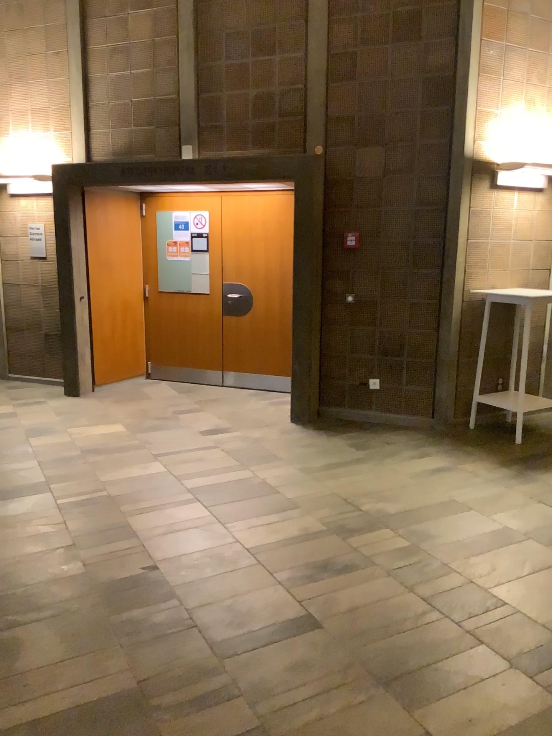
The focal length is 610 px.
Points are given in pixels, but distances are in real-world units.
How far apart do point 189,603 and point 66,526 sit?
1055 millimetres

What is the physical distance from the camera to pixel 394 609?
8.50ft

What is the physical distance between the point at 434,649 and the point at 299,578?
2.32ft

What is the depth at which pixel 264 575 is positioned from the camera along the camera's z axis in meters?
2.84

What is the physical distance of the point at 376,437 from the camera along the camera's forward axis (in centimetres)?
495

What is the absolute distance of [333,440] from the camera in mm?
4871

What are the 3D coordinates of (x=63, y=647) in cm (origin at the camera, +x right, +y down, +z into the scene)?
(-80, 109, 232)

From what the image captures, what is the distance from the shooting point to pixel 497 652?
2.32 m

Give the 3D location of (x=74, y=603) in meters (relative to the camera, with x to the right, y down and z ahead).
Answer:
(-0.85, 1.03, 2.59)

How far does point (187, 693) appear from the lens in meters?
2.09

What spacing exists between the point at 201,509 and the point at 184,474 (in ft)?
1.88

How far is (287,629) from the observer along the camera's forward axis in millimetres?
2436

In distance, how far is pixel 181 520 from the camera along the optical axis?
3.39m

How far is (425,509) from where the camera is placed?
3600 mm

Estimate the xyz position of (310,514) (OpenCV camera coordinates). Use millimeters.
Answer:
(205, 888, 3502)

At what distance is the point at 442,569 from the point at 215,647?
46.9 inches
